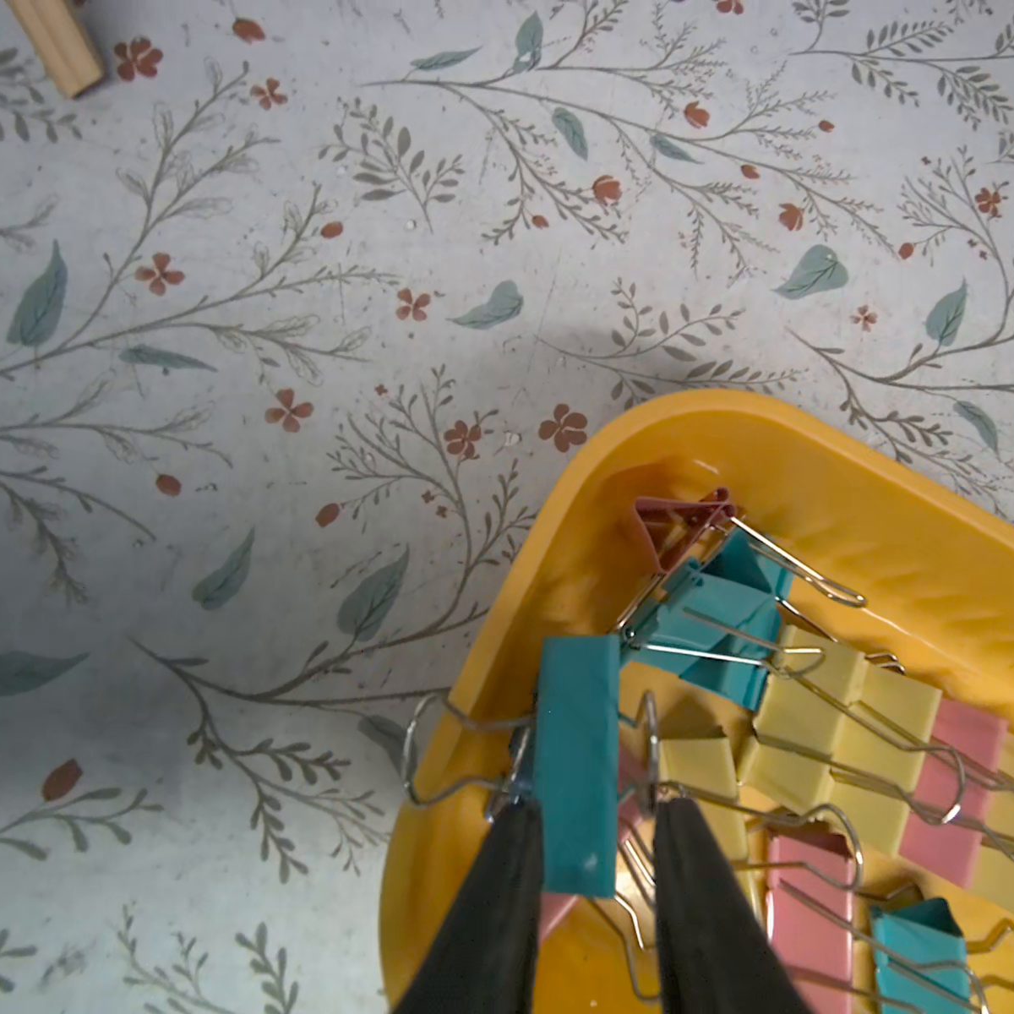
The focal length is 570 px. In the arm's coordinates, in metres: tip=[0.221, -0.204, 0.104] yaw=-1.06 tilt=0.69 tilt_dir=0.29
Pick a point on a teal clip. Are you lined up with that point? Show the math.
Teal clip: pixel (919, 931)
Where the gripper would land if it went straight down: (586, 820)
Error right in the image ~ 0.119 m
Error up in the image ~ -0.058 m
Image right, in the arm's axes = (cos(yaw), sin(yaw)) = (cos(-1.06), sin(-1.06)) = (0.489, -0.872)
Image up, in the arm's axes = (-sin(yaw), cos(yaw)) = (0.872, 0.489)
Move = error right * image right + error up * image up = 0.119 * (0.489, -0.872) + (-0.058) * (0.872, 0.489) = (0.008, -0.132) m
Goal = tip + move = (0.221, -0.204) + (0.008, -0.132) = (0.229, -0.336) m
Distance to move = sqrt(0.008**2 + (-0.132)**2) = 0.132 m
Lined up (within 0.02 m)? 0.132 >= 0.02, so no
